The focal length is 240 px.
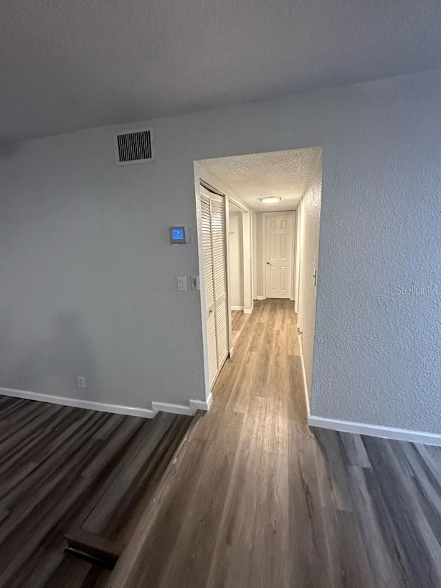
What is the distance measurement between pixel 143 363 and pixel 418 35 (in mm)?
2556

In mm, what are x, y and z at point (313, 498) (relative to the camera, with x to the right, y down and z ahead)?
(500, 1104, 1316)

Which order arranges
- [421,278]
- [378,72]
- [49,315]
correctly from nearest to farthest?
1. [378,72]
2. [421,278]
3. [49,315]

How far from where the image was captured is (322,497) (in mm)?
1323

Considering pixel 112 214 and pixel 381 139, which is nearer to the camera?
pixel 381 139

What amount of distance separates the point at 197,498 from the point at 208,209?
6.69 ft

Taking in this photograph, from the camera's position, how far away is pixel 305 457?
61.8 inches

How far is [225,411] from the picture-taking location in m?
2.03

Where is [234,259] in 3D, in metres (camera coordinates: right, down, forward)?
(0.28, -0.68, 4.70)

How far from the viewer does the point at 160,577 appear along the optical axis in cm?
103

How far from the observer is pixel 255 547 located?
44.0 inches

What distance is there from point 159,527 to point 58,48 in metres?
2.28

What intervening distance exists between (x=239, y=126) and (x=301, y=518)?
2.26m

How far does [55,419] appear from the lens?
2283 mm

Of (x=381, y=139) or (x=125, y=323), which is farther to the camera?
(x=125, y=323)

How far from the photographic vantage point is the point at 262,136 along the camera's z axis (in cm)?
151

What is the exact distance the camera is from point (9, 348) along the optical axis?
2.48 m

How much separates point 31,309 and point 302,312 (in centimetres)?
296

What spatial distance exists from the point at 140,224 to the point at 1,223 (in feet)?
4.64

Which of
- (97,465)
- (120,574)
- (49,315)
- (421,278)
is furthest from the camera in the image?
(49,315)

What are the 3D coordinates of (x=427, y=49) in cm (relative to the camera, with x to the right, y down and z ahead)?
(97, -115, 110)

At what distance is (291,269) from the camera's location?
17.6 feet

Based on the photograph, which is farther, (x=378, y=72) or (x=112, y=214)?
(x=112, y=214)
